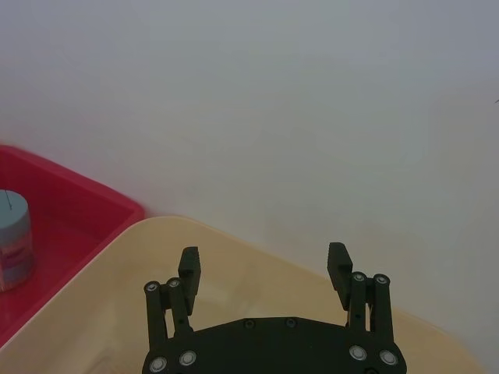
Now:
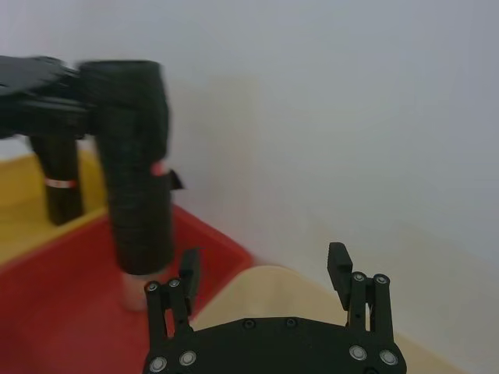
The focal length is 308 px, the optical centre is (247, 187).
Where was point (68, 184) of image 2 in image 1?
out of view
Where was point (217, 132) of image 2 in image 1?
[81, 51]
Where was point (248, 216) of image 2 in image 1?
[134, 160]
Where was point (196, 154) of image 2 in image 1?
[60, 85]
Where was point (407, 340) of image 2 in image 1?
[309, 271]
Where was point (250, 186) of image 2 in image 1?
[132, 121]
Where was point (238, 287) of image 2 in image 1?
[127, 242]
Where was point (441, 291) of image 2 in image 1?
[339, 215]
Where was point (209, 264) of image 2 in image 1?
[93, 223]
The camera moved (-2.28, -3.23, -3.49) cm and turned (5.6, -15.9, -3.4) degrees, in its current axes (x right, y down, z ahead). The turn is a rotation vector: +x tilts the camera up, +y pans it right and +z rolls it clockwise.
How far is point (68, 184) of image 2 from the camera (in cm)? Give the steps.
Same point in image 1: out of view, so can't triangulate
Depth by eye ≈ 38.4 cm
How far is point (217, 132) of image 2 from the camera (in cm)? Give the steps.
Same point in image 1: (81, 51)
Lens distortion: small
Without the rotation = (81, 51) rotated by (-5.6, 15.9, 3.4) degrees = (189, 91)
Disparity in y = 91 - 132 = -41 px
Pixels from centre = 91 - 187 = -96 px
Depth = (focal length · move down - pixels from centre · move ahead) / disparity = (308 · (-3.23) - (-96) · (-3.49)) / (-41) = (-994.84 - 335.04) / (-41) = -1329.88 / (-41) = 32.4 cm
